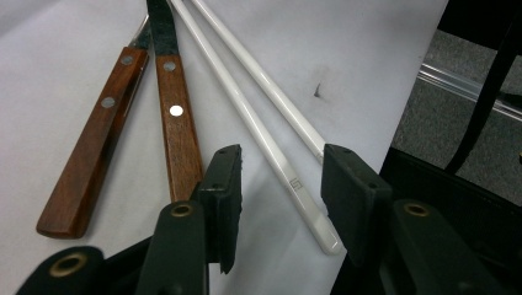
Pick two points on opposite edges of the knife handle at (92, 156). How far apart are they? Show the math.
Actual span ~ 9.7 cm
Endpoints: (56, 238), (140, 49)
Span in pixels = sqrt((140 - 56)**2 + (238 - 49)**2) = 207 px
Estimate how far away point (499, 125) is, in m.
0.90
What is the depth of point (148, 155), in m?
0.13
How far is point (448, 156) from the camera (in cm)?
82.6
